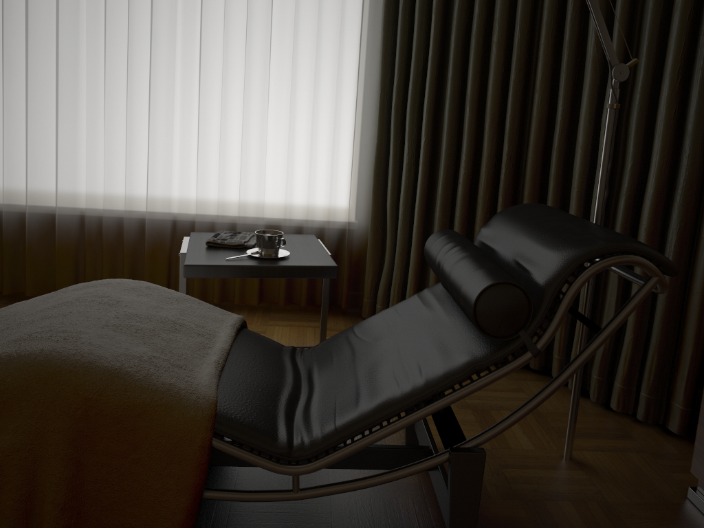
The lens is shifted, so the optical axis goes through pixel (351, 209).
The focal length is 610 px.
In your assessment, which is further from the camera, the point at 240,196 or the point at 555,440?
the point at 240,196

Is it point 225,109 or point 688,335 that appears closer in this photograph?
point 688,335

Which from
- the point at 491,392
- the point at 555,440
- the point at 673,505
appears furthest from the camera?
the point at 491,392

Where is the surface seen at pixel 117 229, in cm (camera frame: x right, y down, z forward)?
(-116, 10, 300)

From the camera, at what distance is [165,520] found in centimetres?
121

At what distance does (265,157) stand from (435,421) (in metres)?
1.78

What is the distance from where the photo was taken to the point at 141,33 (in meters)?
2.86

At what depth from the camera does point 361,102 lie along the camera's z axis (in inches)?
116

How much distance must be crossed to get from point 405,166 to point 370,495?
149 cm

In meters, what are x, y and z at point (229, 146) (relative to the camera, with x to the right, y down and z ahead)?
(-0.60, -0.31, 2.97)

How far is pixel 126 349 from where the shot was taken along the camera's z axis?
1.31 m

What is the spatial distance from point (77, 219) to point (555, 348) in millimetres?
2291

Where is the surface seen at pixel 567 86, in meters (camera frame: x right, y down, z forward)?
(0.82, -0.47, 2.32)

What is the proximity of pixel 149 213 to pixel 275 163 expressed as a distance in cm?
66

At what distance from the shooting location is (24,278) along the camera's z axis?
3015 millimetres

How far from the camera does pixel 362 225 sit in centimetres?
307

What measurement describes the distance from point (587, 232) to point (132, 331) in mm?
1054

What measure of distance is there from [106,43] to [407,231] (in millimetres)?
1651

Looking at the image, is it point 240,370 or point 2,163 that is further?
point 2,163

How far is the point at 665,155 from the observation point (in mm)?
2065

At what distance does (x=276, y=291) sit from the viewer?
312cm

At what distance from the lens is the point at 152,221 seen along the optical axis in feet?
9.75

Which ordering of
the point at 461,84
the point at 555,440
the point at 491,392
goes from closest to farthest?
1. the point at 555,440
2. the point at 491,392
3. the point at 461,84
